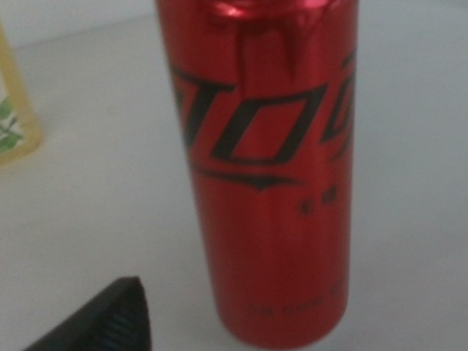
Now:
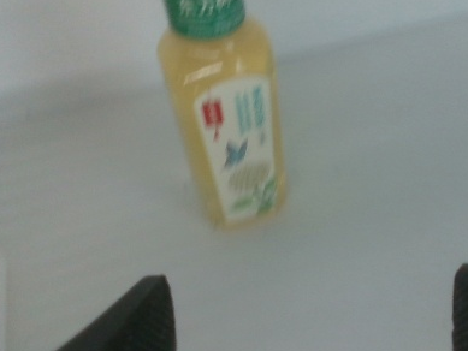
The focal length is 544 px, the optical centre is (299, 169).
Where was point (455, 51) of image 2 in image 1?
hidden
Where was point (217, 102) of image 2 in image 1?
out of view
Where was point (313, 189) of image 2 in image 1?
[77, 131]
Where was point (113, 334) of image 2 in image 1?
on the gripper
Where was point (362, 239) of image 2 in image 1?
[126, 164]
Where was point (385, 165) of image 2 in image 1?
[163, 103]
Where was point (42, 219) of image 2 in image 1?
out of view
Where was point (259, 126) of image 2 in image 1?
out of view
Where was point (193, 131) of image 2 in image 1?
out of view
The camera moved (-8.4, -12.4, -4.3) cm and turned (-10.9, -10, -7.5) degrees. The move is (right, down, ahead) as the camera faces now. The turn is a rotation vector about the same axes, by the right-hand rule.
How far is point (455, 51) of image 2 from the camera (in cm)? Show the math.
Same point in image 1: hidden, so can't triangulate
Depth ≈ 51.2 cm
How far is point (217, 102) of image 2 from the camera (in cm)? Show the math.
Same point in image 1: out of view, so can't triangulate
Depth ≈ 29.4 cm
